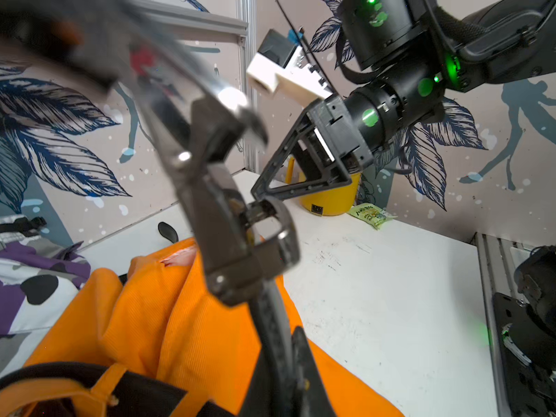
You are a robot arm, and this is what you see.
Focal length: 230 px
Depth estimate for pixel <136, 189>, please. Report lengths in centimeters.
I'd estimate 60.6 cm.
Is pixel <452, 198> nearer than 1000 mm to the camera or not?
Yes
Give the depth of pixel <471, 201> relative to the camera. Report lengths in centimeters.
That's 55.8 cm.
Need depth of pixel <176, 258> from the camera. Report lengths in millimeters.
Close to 298 mm.
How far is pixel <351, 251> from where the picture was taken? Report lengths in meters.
It's about 0.514 m away.
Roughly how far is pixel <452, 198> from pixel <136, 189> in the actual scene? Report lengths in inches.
My estimate is 31.5 in.
